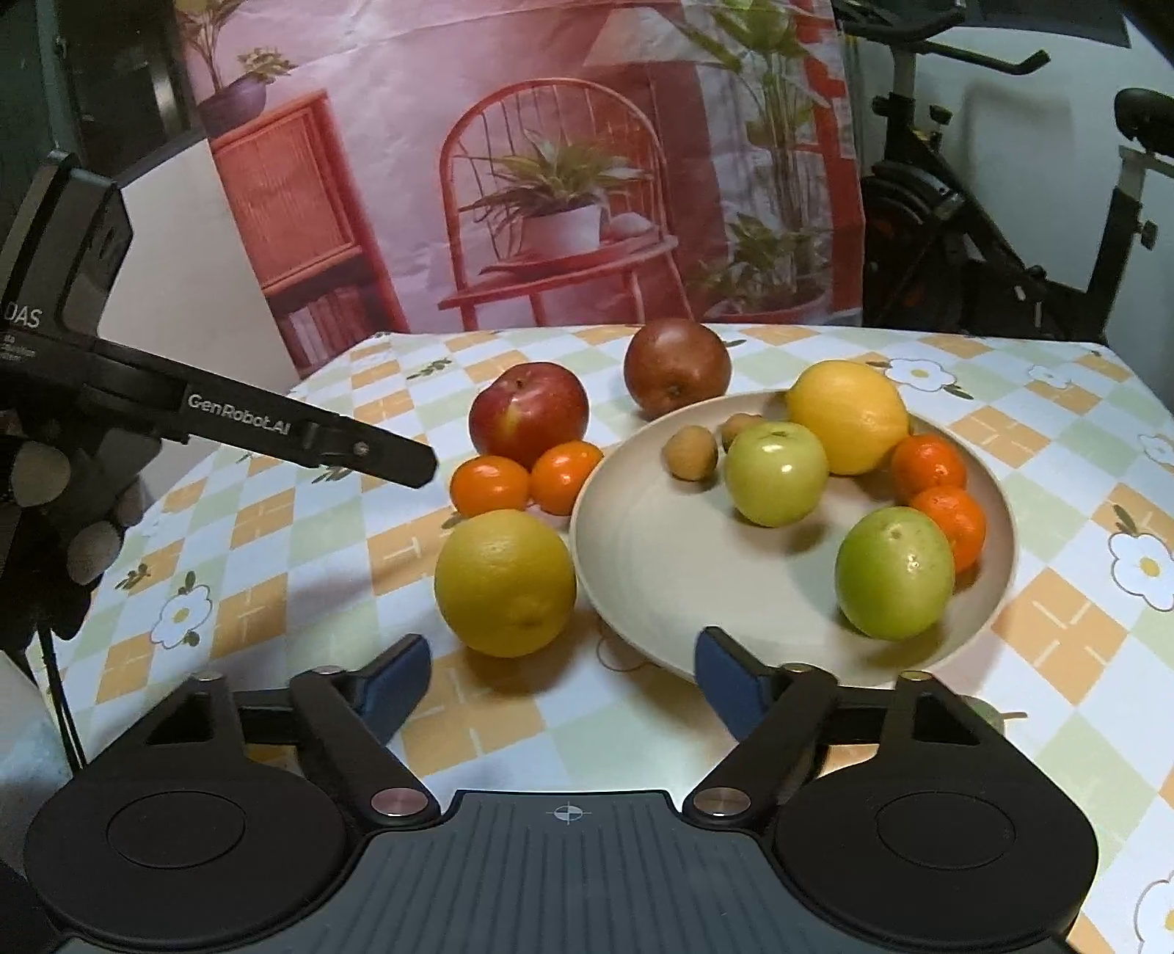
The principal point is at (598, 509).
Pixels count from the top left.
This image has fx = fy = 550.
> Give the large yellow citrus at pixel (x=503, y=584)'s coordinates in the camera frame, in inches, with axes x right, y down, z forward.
(-0.8, 1.0, 7.4)
